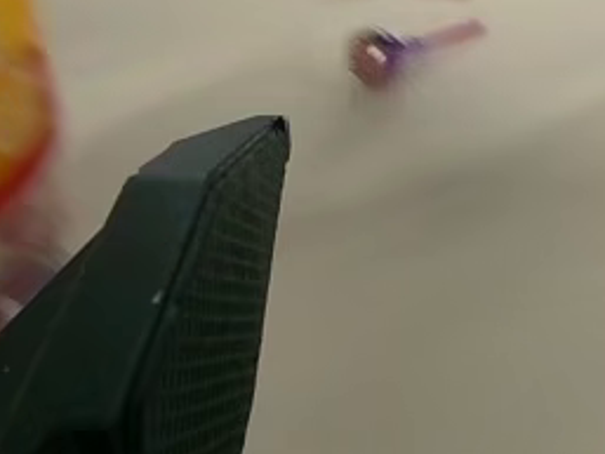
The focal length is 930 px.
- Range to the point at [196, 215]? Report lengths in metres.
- 0.077m
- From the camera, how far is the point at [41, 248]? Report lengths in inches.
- 9.5in
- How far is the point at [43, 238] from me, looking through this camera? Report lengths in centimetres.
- 24.2cm
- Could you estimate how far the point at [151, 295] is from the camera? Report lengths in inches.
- 2.7in
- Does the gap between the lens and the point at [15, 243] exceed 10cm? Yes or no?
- yes
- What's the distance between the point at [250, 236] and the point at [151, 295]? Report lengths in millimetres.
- 22mm
